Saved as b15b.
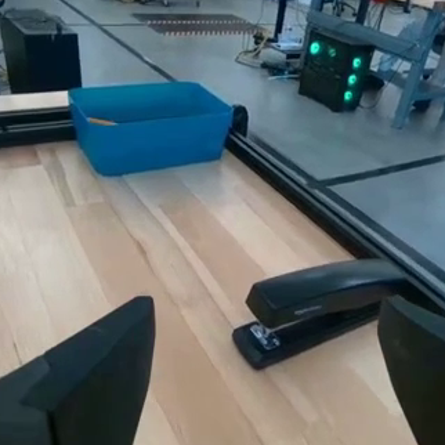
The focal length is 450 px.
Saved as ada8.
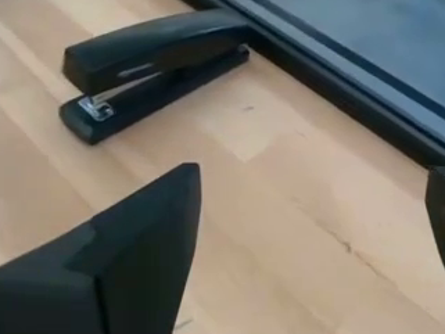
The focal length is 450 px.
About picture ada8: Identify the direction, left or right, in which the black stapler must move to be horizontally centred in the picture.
right
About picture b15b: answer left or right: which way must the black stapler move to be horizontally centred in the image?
left
